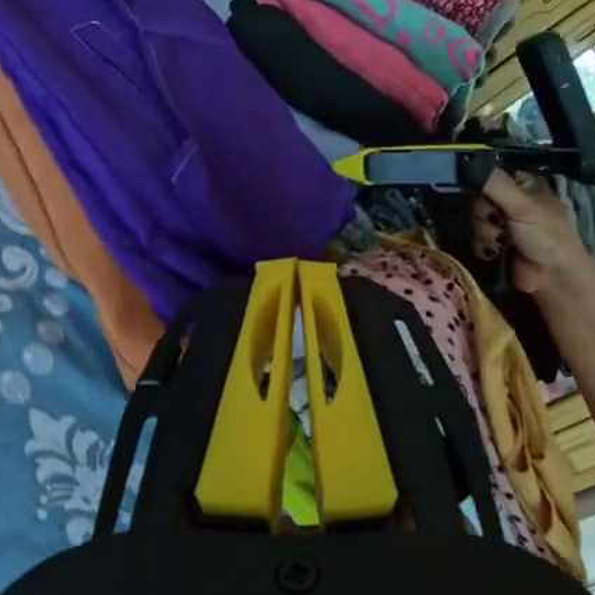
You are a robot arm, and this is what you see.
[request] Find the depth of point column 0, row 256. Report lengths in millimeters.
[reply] 258
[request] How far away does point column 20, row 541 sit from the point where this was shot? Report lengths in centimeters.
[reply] 18.3
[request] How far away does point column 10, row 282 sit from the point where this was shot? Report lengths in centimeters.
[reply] 25.7
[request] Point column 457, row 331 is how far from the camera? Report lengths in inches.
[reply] 11.7
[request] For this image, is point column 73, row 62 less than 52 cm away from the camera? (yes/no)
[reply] Yes
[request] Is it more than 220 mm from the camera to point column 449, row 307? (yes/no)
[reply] Yes
